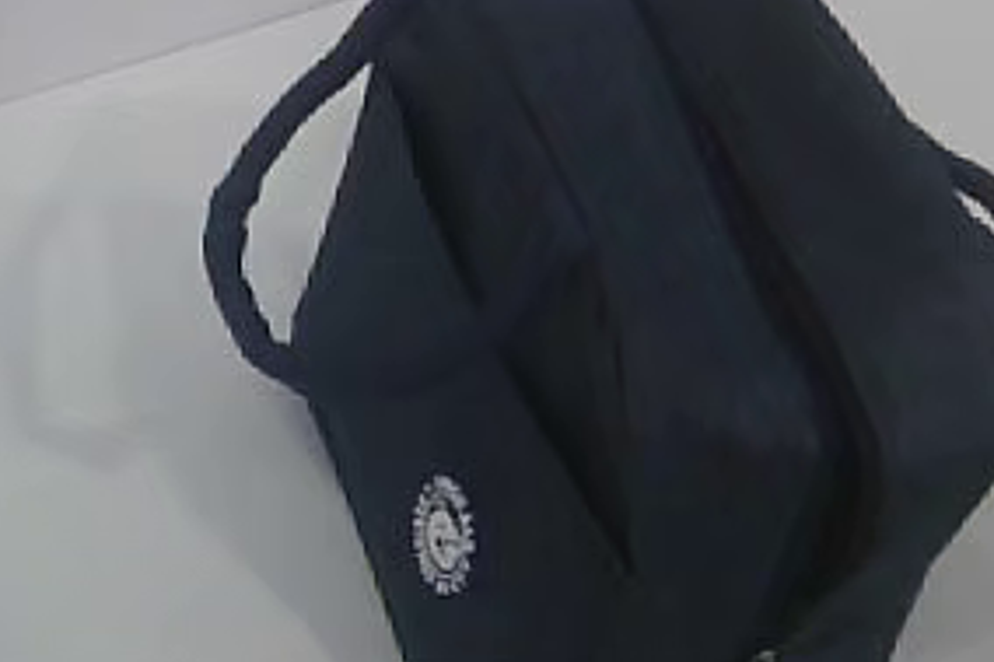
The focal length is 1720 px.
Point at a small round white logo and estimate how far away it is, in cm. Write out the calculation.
Position in the image: (446, 537)
Edges: (442, 478), (442, 597)
Apparent size = 597 - 478 = 119 px
Real size ≈ 3.6 cm
Distance from the camera = focal length * real size / apparent size = 1720 * 3.6 / 119 = 52.0 cm
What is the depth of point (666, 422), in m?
0.381
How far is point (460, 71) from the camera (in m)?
0.447
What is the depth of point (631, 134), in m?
0.415
